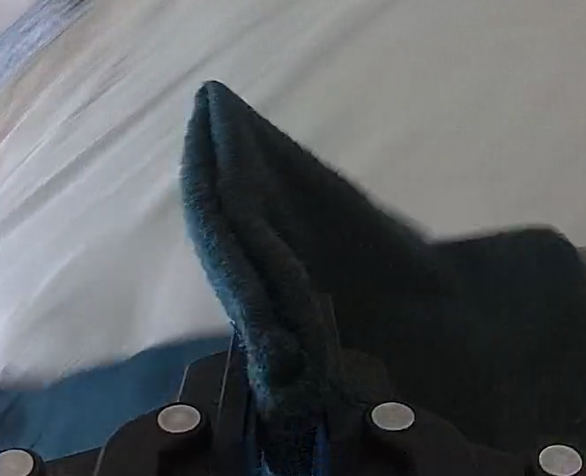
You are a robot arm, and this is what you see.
In this picture, how far from the camera is pixel (579, 440)?
A: 8.6 centimetres
B: 35.3 centimetres
C: 17.4 centimetres
D: 4.2 centimetres
=> C
How far back from the lens is pixel (293, 367)?
A: 18.1 centimetres
B: 2.2 centimetres
C: 4.4 centimetres
D: 9.0 centimetres
=> D
What depth does the camera see pixel (126, 94) at?
A: 33.1 centimetres
B: 70.0 centimetres
=> B
Which one's further back, pixel (401, 5) or pixel (272, 55)?
A: pixel (401, 5)
B: pixel (272, 55)
=> B
